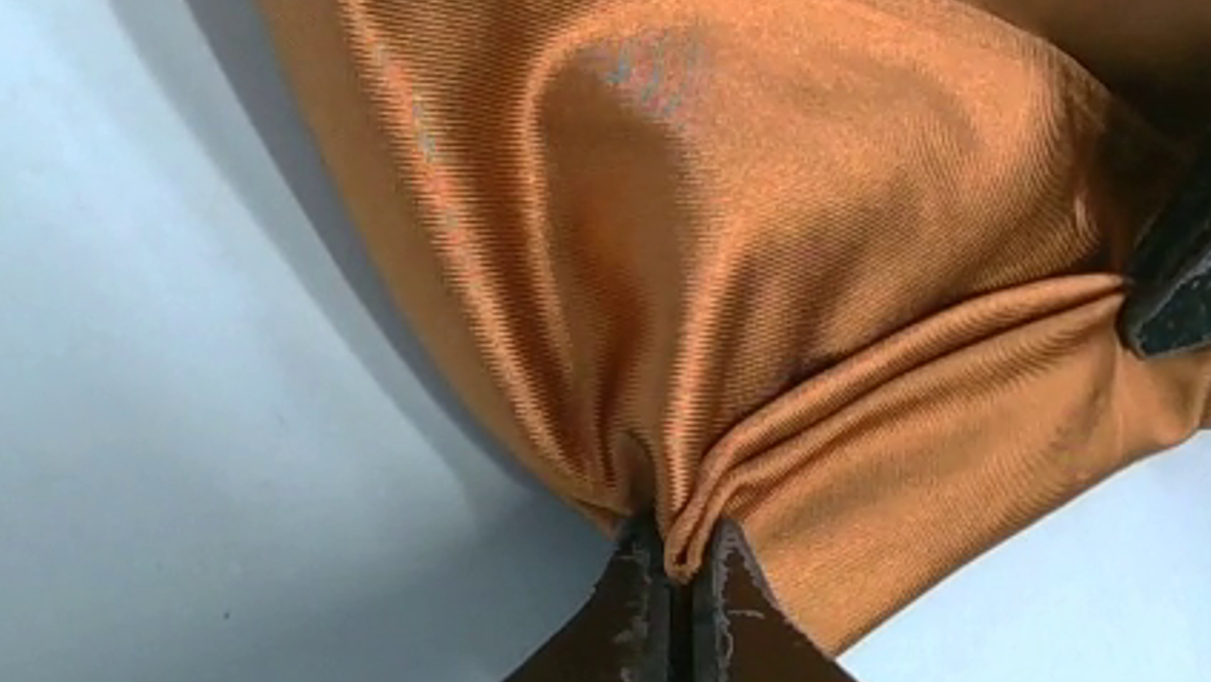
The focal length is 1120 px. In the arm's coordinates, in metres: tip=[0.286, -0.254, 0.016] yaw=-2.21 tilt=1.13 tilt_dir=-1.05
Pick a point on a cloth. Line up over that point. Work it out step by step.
Cloth: pixel (760, 73)
Going straight down, the gripper lands at: (642, 545)
Error right in the picture: about 0.009 m
Error up in the picture: about 0.065 m
Picture right, in the arm's axes = (cos(yaw), sin(yaw)) = (cos(-2.21), sin(-2.21)) = (-0.597, -0.803)
Picture up, in the arm's axes = (-sin(yaw), cos(yaw)) = (0.803, -0.597)
Move = error right * picture right + error up * picture up = 0.009 * (-0.597, -0.803) + 0.065 * (0.803, -0.597) = (0.047, -0.046) m
New position = tip + move = (0.286, -0.254) + (0.047, -0.046) = (0.333, -0.300) m
Distance to move = sqrt(0.047^2 + (-0.046)^2) = 0.066 m
Lined up to begin with (within 0.02 m)? 0.066 >= 0.02, so no
